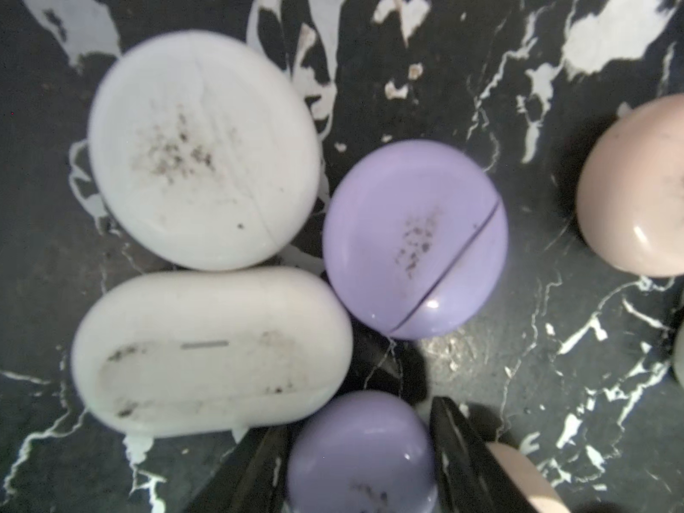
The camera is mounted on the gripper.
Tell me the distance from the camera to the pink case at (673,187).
About 2.8 inches.

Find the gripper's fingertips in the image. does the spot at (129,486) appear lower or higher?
Lower.

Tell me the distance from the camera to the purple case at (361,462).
About 2.9 inches.

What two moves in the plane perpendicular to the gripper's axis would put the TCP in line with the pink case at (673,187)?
Right 3.0 inches / up 2.7 inches.

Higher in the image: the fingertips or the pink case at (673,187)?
The pink case at (673,187).

